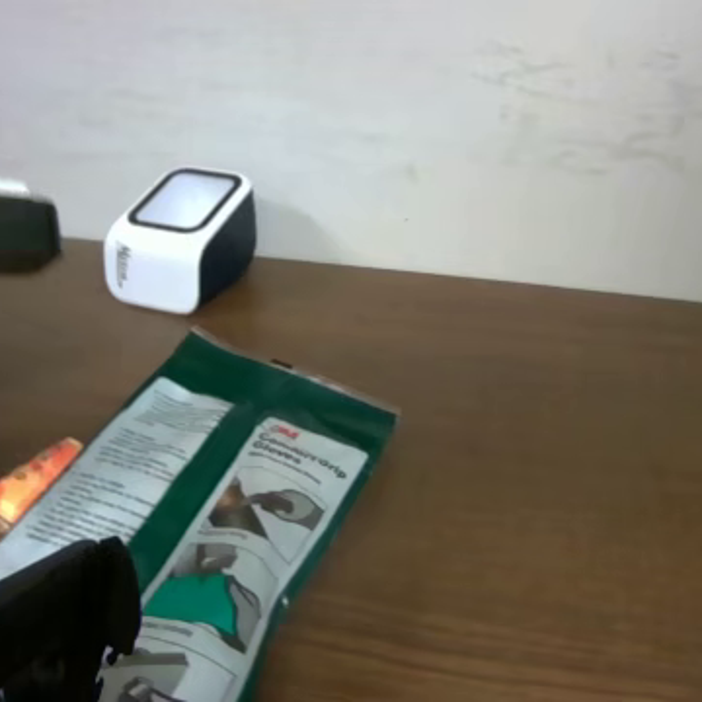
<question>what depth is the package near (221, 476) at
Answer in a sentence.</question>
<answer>The distance from the camera to the package near (221, 476) is 31.4 centimetres.</answer>
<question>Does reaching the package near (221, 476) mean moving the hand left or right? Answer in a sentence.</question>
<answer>To reach the package near (221, 476), the hand has to go left.</answer>
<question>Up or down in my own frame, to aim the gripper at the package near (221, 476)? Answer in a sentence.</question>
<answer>In the gripper's frame, the vertical direction toward the package near (221, 476) is down.</answer>
